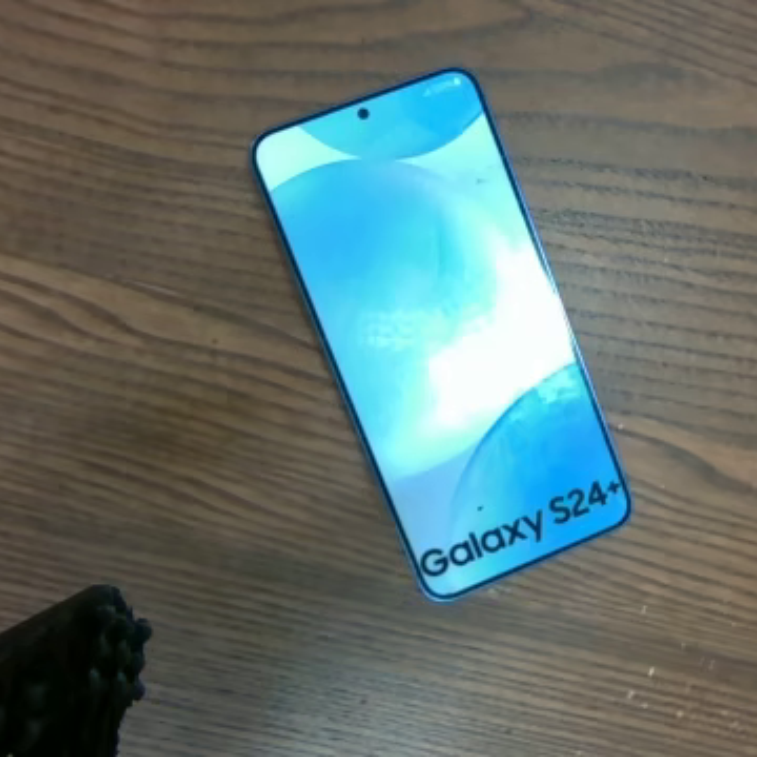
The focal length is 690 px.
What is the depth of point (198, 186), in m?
0.21
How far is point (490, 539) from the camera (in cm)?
22.0
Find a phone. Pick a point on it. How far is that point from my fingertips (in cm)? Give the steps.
Where the fingertips would meet: at (457, 621), depth ~ 9.5 cm
Phone: at (385, 177), depth ~ 21.1 cm
Forward = object depth - fingertip depth = 21.1 - 9.5 = 11.6 cm
Right of the fingertips ~ -2.3 cm
Down from the fingertips ~ -9.6 cm
Total distance = sqrt(forward**2 + right**2 + down**2) = sqrt(11.6**2 + (-2.3)**2 + (-9.6)**2) = 15.2 cm
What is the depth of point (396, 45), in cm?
21.9
